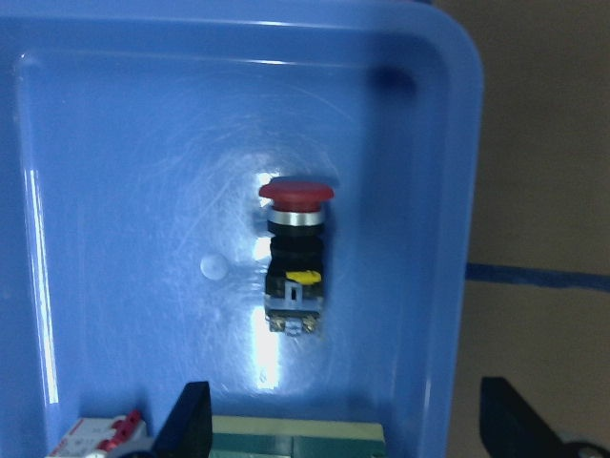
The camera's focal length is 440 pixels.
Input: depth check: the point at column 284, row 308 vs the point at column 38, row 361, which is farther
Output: The point at column 38, row 361.
